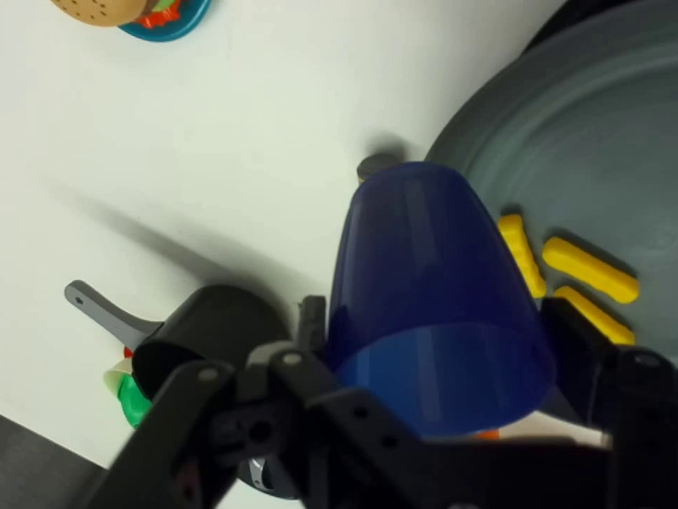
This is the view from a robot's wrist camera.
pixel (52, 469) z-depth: 1112 mm
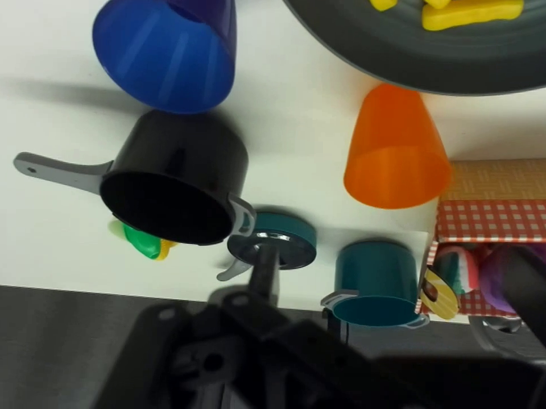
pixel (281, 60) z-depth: 321 mm
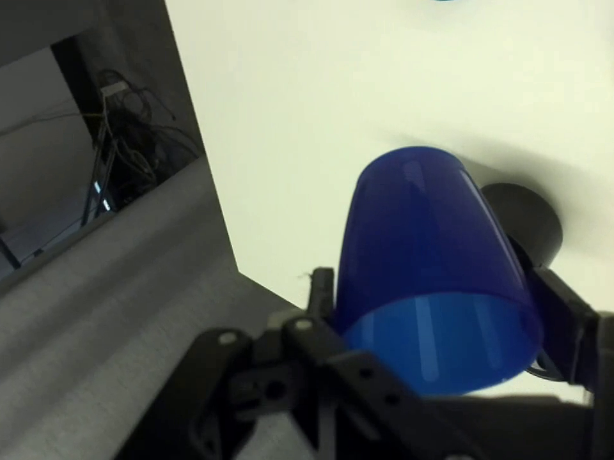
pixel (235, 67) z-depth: 693 mm
